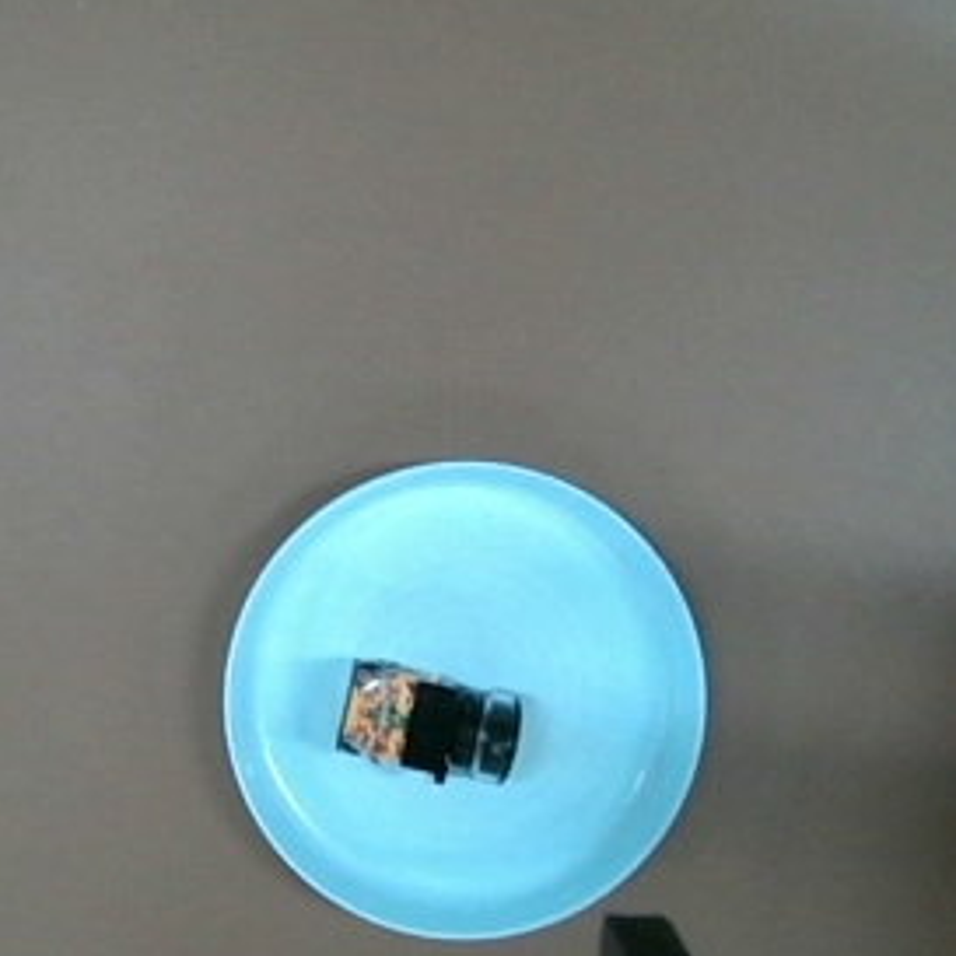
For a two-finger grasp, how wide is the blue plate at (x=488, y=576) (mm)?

188mm

